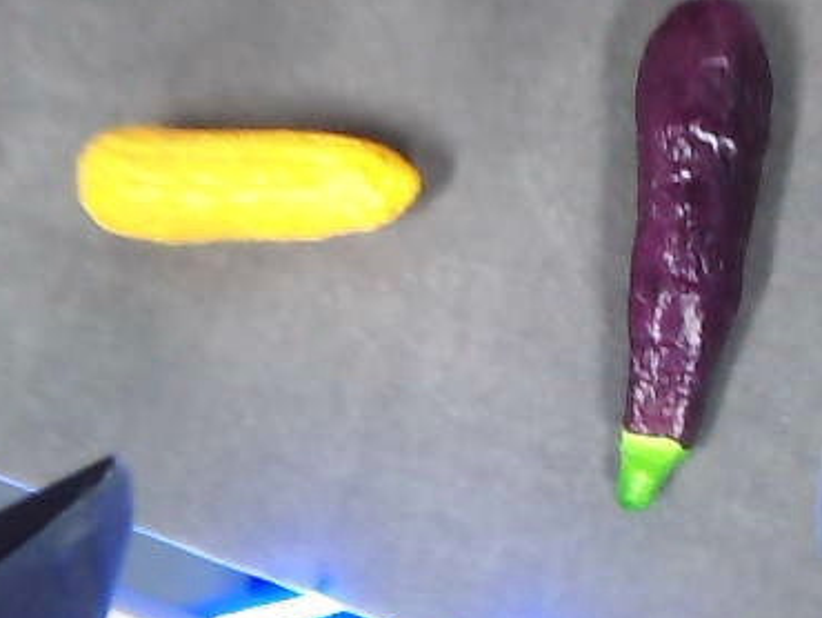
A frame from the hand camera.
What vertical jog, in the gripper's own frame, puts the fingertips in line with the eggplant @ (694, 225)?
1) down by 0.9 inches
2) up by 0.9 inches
1
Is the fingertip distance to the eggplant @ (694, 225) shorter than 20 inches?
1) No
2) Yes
2
